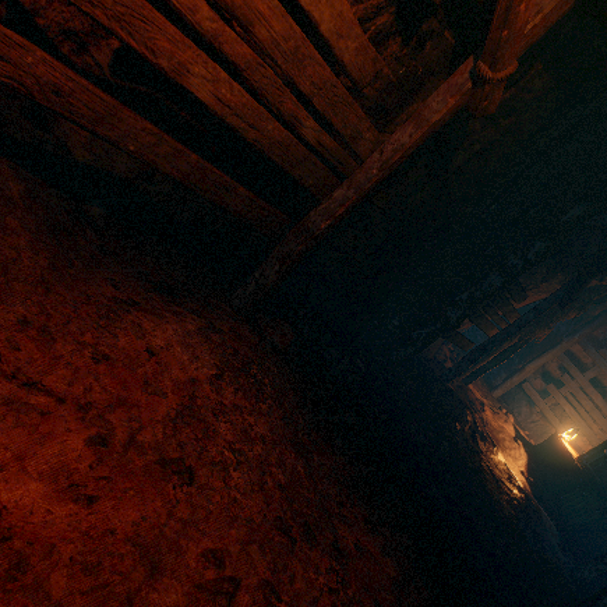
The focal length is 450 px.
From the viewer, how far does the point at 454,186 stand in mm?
5288

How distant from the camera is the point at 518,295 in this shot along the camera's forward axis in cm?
783

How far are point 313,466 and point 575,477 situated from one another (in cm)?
852

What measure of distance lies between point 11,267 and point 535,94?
4737 millimetres

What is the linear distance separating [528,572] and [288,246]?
5.20m

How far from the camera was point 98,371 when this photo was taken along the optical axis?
275 cm

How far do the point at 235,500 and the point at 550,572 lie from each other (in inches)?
236

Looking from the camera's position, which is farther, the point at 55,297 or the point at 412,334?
the point at 412,334

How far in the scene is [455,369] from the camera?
9.03 metres

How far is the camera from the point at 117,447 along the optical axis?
8.00 ft

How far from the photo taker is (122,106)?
2.87 metres

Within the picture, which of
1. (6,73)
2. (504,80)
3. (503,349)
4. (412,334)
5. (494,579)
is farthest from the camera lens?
(503,349)

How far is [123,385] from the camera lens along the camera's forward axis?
2781 mm

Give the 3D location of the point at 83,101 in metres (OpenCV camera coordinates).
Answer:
(-1.21, -1.10, 2.75)

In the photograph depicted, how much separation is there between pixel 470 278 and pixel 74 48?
586cm

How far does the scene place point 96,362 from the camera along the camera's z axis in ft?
9.16

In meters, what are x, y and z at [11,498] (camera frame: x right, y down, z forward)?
(-1.26, 0.86, 1.93)

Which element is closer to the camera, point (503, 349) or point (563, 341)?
point (503, 349)

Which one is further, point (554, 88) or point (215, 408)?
point (554, 88)

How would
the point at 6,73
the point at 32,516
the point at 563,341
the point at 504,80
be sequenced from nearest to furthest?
the point at 32,516
the point at 6,73
the point at 504,80
the point at 563,341

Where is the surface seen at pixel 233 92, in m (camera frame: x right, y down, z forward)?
(-0.43, -1.31, 3.09)

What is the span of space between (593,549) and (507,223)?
7982mm

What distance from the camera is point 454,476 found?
5.89 m
